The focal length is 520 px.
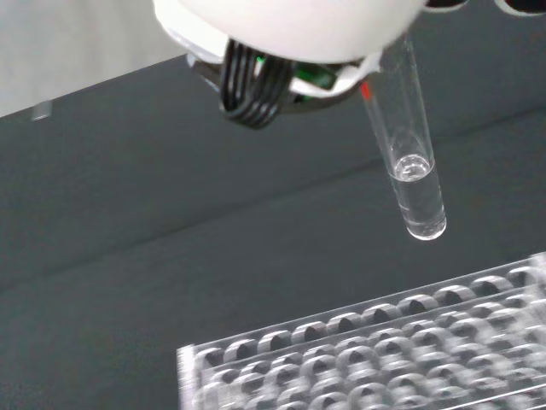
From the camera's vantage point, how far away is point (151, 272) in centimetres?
50.4

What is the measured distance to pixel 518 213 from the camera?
0.448 meters

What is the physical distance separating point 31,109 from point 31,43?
0.449m

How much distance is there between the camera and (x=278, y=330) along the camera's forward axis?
408mm

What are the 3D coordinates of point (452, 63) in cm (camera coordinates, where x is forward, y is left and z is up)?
(59.9, -20.2, 16.2)

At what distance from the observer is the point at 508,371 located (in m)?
0.363

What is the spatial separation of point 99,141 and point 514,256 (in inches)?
19.50

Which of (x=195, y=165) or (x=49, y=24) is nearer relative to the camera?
(x=195, y=165)

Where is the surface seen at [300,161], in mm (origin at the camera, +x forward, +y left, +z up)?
(553, -27, 47)

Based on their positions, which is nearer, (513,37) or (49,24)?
(513,37)

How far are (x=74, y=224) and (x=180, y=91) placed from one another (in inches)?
9.02

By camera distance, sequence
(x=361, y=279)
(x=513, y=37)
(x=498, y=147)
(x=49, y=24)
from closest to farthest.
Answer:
(x=361, y=279), (x=498, y=147), (x=513, y=37), (x=49, y=24)

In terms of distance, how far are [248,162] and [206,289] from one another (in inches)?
6.35

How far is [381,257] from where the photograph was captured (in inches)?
17.80

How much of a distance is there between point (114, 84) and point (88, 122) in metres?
0.081

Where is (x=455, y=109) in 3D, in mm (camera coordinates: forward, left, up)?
(549, -189, 101)

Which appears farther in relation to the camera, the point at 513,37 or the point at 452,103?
the point at 513,37

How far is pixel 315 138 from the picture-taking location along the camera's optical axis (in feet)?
1.877

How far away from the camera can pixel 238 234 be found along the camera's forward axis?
509 millimetres

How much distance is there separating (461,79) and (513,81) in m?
0.052

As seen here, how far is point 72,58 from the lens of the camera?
104.6 centimetres

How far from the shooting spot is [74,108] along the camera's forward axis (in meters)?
0.728

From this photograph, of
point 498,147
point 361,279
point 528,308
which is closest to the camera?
point 528,308
